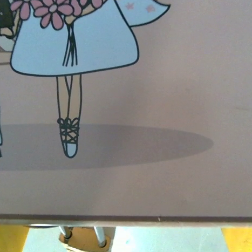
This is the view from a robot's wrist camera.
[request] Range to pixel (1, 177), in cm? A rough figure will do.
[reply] 6 centimetres
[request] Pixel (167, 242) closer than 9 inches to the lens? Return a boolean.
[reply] True
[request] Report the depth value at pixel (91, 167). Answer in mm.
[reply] 60 millimetres
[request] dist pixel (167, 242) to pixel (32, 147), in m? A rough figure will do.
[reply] 0.12 metres
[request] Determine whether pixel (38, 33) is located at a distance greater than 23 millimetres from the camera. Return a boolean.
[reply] True
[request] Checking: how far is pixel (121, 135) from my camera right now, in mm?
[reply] 59 millimetres
